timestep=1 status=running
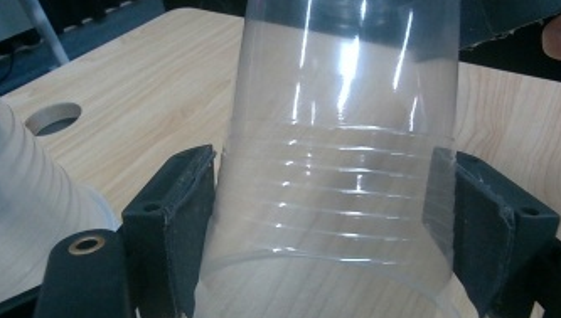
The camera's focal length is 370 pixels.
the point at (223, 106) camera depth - 32.6 centimetres
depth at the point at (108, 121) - 32.3 centimetres
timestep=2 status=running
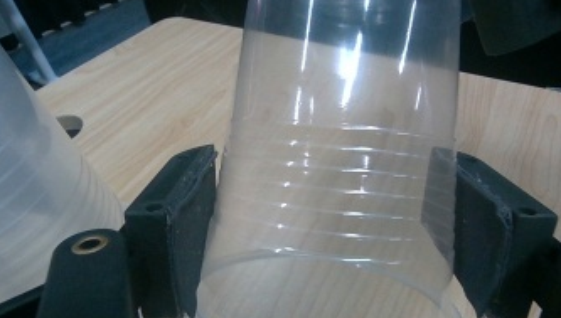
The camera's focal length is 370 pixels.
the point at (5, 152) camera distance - 7.9 centimetres
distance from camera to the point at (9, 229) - 8.4 centimetres
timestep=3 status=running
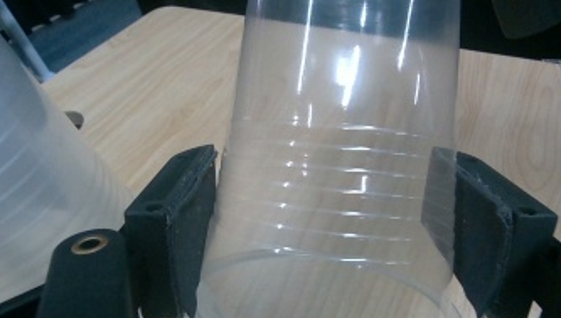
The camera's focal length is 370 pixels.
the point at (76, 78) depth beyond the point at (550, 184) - 16.6 centimetres
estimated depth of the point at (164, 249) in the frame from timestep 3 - 7.4 centimetres
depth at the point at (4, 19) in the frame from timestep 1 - 138.2 centimetres
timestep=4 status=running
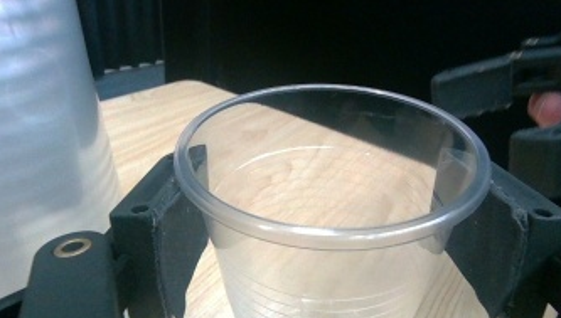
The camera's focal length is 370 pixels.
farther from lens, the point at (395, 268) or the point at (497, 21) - The point at (497, 21)
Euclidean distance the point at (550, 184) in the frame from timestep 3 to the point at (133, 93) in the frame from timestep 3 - 36.7 centimetres
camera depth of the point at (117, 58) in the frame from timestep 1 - 41.4 centimetres
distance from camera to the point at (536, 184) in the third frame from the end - 25.5 centimetres
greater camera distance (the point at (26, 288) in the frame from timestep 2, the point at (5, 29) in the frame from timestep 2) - The point at (5, 29) in the frame from timestep 2
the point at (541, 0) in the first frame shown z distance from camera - 7.6 centimetres
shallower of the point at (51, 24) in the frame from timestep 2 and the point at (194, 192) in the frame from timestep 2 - The point at (194, 192) in the frame from timestep 2
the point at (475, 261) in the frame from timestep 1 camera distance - 8.2 centimetres
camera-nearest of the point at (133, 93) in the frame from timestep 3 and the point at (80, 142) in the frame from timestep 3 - The point at (80, 142) in the frame from timestep 3
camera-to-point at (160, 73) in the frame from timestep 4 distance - 232.3 centimetres
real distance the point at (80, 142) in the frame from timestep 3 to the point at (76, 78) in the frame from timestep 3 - 36.1 centimetres
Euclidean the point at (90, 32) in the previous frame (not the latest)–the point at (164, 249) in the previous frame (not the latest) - 211.1 centimetres
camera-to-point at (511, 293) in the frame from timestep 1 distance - 7.4 centimetres
